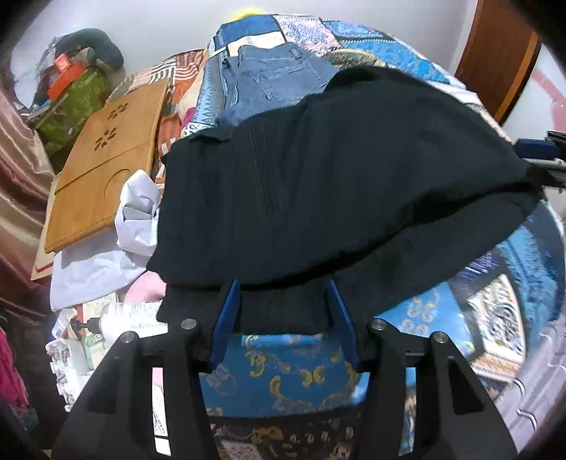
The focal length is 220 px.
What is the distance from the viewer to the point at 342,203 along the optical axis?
142mm

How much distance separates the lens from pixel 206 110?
30.4 centimetres

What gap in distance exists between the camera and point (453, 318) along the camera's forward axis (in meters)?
0.09

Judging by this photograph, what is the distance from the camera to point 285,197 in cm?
15.9

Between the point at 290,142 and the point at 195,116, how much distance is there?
0.21m

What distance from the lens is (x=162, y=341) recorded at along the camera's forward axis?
0.07 meters

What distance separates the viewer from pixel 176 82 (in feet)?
1.90

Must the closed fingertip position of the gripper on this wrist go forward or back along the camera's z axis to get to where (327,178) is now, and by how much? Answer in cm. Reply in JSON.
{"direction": "forward", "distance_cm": 2.5}

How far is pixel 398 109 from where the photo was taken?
15.7 centimetres

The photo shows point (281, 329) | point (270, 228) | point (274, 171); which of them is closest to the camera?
point (281, 329)

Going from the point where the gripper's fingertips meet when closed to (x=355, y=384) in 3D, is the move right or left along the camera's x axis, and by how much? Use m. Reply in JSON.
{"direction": "right", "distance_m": 0.038}

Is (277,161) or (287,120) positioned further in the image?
(287,120)

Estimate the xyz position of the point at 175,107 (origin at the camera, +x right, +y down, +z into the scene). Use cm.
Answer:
(-33.6, -37.6, 54.0)

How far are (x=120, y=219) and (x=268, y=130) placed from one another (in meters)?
0.23

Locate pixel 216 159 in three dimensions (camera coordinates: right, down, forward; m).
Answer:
(-0.061, -0.062, 0.182)

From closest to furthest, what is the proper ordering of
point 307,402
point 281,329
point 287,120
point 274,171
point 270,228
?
point 307,402 → point 281,329 → point 270,228 → point 274,171 → point 287,120

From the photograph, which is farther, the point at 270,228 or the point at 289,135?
the point at 289,135

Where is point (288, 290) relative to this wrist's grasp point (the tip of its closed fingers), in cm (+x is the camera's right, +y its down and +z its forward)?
(0.3, 0.5, 0.3)

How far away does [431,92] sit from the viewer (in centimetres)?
15.9

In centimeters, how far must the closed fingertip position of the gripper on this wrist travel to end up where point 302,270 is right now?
1.5

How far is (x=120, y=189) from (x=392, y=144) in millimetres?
398

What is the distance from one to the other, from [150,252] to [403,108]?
357 millimetres

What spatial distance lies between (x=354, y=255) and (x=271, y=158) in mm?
107

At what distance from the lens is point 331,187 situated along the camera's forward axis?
0.15m

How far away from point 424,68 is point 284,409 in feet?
2.42

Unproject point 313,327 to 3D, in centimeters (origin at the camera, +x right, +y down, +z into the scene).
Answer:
(1.7, 5.9, 11.9)

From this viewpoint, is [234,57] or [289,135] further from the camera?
[234,57]
